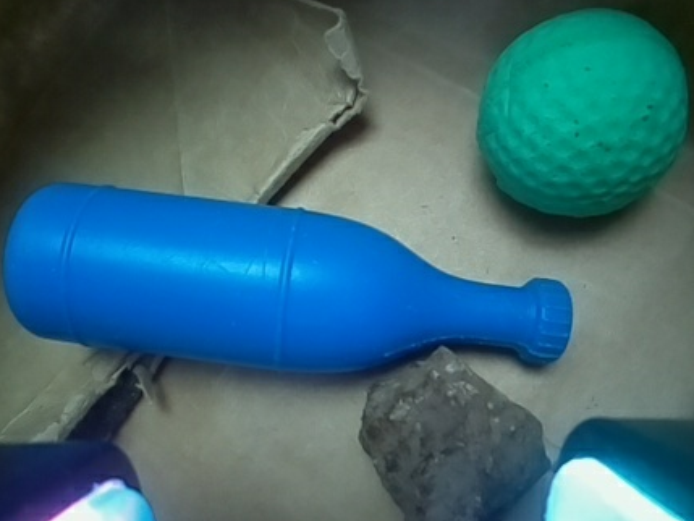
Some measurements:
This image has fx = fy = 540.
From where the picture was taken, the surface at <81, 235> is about 96 mm away.
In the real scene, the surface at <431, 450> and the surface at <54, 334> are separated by 75 mm, point to point.
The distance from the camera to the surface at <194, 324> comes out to 97 mm.
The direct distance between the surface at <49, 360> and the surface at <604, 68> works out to 141 mm.
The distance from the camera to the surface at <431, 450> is 95 mm.
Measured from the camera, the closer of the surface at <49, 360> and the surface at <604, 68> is the surface at <604, 68>.
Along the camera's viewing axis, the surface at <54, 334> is 100 mm out.
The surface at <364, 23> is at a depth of 146 mm.
